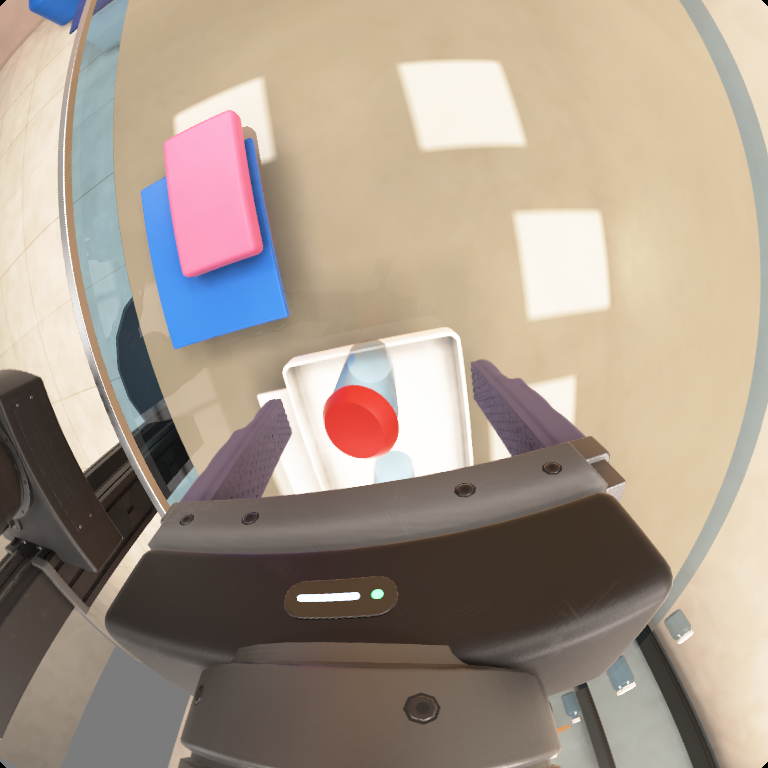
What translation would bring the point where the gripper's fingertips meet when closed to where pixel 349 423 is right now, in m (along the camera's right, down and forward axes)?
(-0.010, 0.007, -0.056)

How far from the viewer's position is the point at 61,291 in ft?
3.234

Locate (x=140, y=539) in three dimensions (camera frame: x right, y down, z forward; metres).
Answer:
(-1.576, 1.006, 1.514)

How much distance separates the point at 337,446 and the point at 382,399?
1.18 inches

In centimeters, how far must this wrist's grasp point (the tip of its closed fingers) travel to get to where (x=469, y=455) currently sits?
11.1

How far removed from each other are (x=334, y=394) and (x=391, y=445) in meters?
0.031

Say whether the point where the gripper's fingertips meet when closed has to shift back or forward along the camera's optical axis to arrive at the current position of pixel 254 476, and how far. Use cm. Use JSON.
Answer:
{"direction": "back", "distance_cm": 5.3}

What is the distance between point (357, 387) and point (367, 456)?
1.15 inches

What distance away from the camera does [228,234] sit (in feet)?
0.668

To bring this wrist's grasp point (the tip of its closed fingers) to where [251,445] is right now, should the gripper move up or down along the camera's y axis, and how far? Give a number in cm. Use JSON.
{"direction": "down", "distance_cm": 1.9}

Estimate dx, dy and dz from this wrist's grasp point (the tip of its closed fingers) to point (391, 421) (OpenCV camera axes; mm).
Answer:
(7, 6, -59)

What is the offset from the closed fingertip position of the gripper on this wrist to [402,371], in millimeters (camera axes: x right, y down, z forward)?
(18, -18, 62)

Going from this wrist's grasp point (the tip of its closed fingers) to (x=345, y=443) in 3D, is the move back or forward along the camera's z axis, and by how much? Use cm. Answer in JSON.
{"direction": "back", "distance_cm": 5.1}

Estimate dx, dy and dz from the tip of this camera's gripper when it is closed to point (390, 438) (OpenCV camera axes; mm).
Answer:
(6, 13, -57)

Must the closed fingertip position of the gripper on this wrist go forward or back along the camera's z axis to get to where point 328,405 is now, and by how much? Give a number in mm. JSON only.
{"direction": "back", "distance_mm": 54}

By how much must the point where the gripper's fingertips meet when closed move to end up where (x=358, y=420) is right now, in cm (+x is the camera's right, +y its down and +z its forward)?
(-0.6, 0.6, -5.9)

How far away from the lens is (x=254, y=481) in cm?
13.1

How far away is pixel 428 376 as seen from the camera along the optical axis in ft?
0.815

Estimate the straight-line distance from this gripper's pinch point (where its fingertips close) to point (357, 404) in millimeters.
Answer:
62

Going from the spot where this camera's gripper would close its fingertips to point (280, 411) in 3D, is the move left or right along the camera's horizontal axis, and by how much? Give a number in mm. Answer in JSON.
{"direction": "left", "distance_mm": 55}
